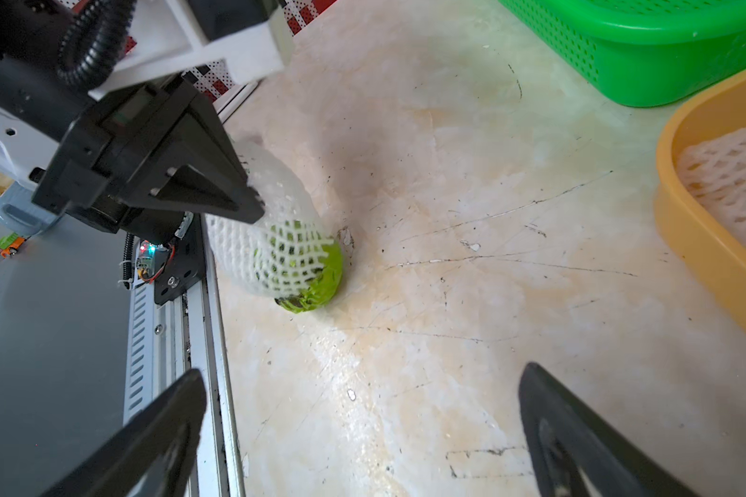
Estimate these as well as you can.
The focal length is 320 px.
To line the gripper up with the green basket at (681, 2), it needs to move 27.3 centimetres to the right.
Measured from the camera, the green basket at (681, 2) is 26.8 centimetres away.
In tool coordinates, the vertical delta from the gripper's pointing axis to the green basket at (681, 2) is 11.4 centimetres up.
